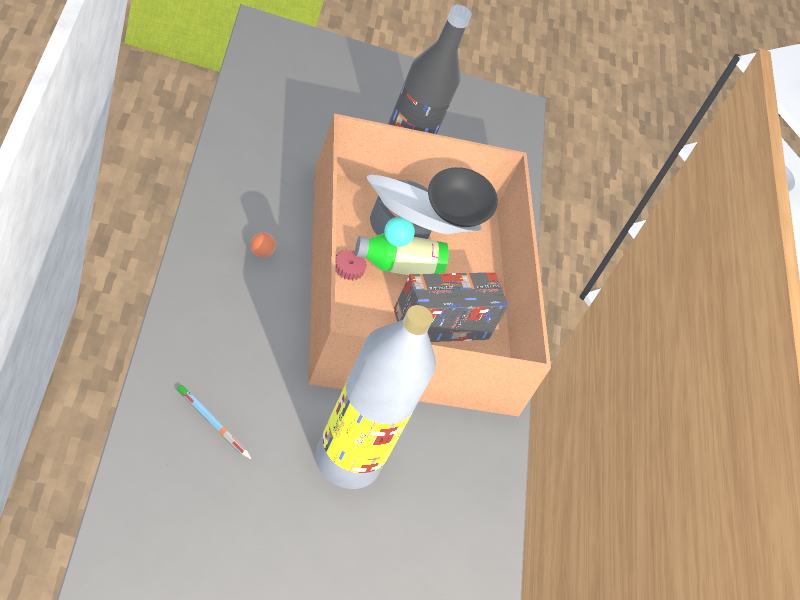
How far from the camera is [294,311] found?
1799mm

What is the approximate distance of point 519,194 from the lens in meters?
1.944

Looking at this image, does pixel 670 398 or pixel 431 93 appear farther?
pixel 670 398

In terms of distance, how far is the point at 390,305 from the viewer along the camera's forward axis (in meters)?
1.853

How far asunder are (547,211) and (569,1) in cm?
95.4

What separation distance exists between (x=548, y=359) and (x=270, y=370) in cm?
37.0

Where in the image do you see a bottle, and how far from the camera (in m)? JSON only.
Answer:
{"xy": [432, 79], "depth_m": 1.882}

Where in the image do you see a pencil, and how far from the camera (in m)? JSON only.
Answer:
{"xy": [212, 420], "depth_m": 1.641}

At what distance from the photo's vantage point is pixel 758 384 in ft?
5.911

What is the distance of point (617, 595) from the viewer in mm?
2094

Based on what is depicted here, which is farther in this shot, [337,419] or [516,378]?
[516,378]

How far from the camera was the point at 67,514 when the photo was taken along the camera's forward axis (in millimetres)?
2529

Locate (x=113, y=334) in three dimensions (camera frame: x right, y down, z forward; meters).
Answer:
(-0.622, 0.075, 2.818)

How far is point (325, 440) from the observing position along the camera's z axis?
1.622m

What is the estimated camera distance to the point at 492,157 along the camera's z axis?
196.1 centimetres

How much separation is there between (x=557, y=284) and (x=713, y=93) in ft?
2.385

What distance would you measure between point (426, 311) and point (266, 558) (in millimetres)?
368

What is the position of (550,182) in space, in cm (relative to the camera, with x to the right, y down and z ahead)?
(41.0, -32.0, 353.7)

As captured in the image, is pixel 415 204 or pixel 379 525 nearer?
pixel 379 525
